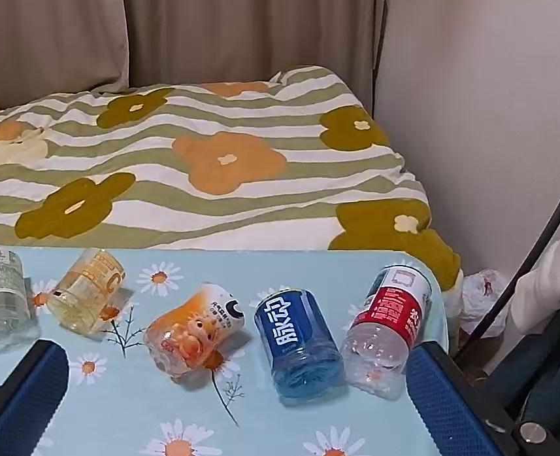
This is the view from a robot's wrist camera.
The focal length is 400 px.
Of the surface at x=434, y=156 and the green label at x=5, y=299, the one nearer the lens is the green label at x=5, y=299.
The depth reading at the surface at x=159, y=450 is 30.4 cm.
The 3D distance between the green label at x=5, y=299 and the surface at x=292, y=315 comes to 30.7 cm.
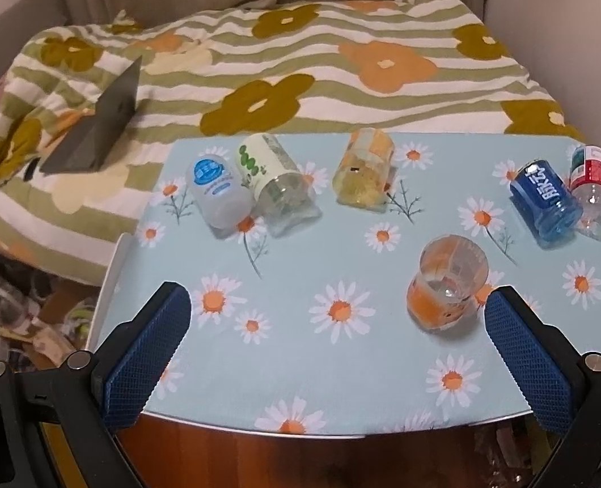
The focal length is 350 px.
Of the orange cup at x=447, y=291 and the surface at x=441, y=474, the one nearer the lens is the orange cup at x=447, y=291.
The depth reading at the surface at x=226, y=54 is 103.6 cm.
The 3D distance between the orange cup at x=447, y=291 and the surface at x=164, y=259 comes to 31.4 cm.
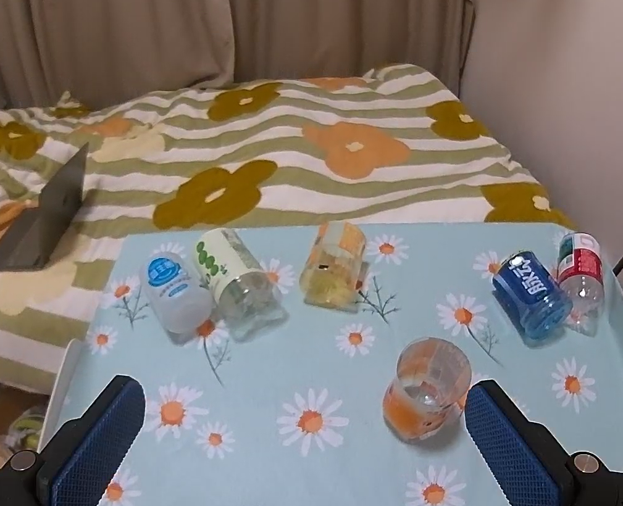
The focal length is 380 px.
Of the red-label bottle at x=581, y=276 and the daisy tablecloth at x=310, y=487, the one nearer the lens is the daisy tablecloth.
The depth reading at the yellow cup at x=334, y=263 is 38.8 cm.
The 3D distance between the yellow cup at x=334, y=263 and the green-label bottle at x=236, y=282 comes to 10.1 cm.
